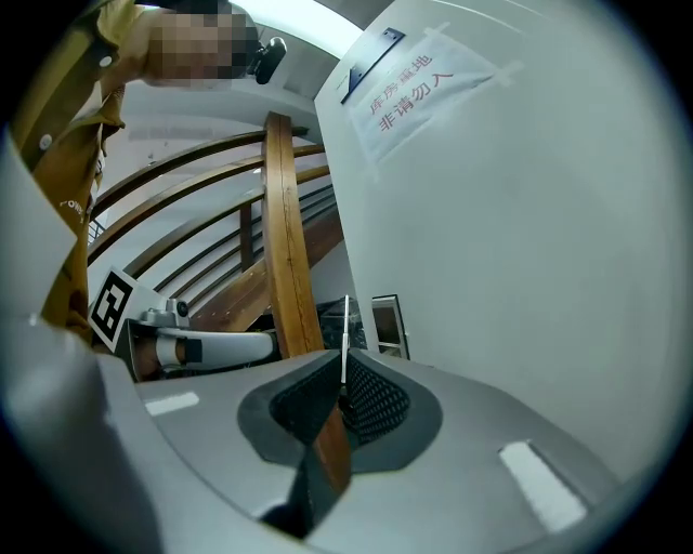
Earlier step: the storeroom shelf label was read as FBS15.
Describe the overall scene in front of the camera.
A fisheye view shows grey gripper jaws with black textured pads in front of a large white surface bearing a taped paper sign. Behind are a wooden post and curved wooden beams. A person in a mustard-yellow top stands at the left, near a device with a black-and-white square marker.

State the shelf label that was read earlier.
FBS15

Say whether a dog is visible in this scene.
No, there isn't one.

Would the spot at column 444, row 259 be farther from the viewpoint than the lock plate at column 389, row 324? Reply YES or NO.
NO

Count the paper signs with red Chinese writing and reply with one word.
One

